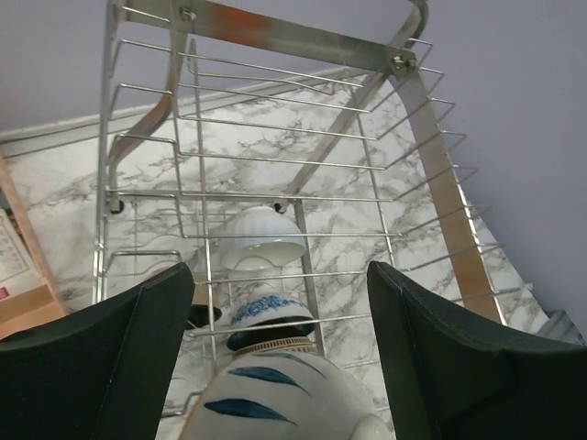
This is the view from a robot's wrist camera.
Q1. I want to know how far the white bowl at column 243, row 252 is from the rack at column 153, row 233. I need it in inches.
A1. 6.3 in

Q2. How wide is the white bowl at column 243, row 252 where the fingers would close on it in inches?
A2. 4.2 in

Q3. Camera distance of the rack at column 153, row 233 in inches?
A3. 21.3 in

